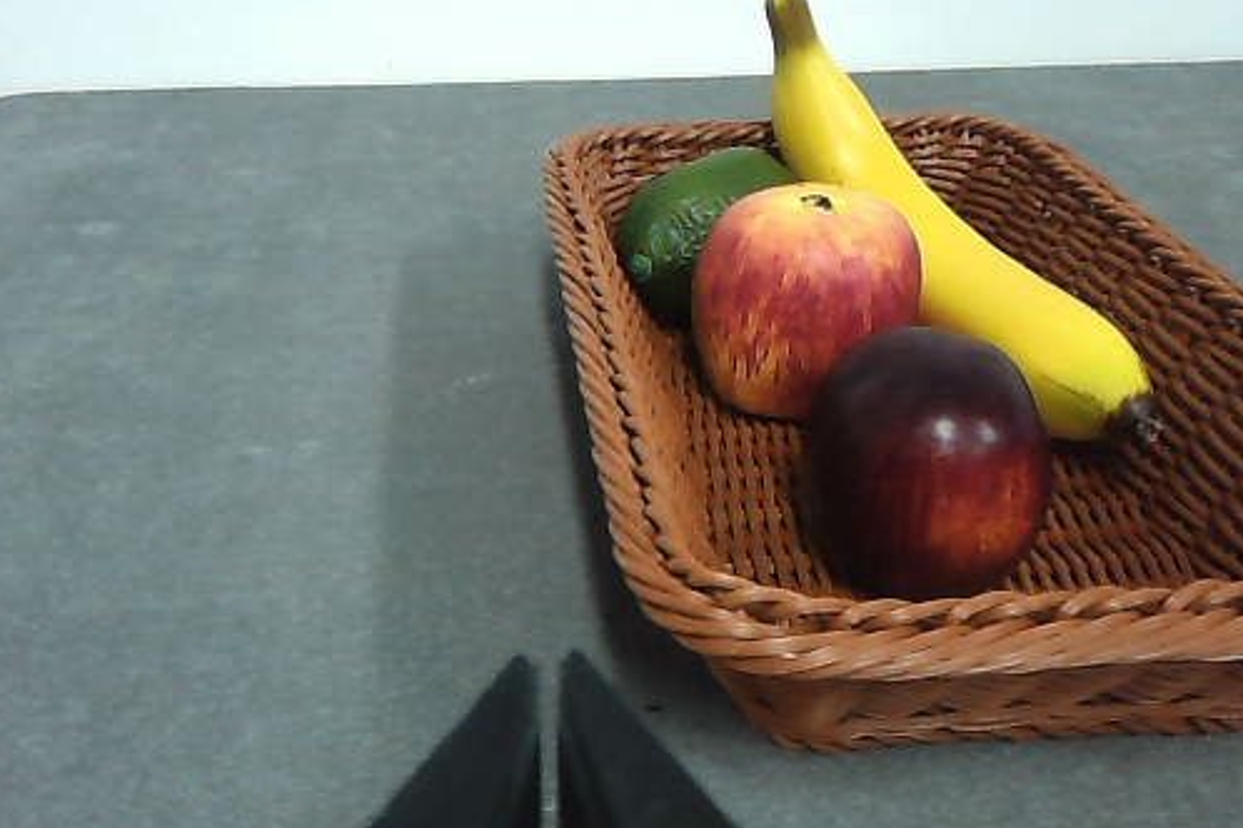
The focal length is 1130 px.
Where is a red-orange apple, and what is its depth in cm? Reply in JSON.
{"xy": [807, 270], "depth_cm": 32.6}
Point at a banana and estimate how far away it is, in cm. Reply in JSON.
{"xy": [1084, 370], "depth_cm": 32.2}
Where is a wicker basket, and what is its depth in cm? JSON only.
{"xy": [1166, 607], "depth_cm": 21.7}
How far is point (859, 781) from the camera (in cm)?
25.9
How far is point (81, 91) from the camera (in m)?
0.69
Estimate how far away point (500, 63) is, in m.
0.70
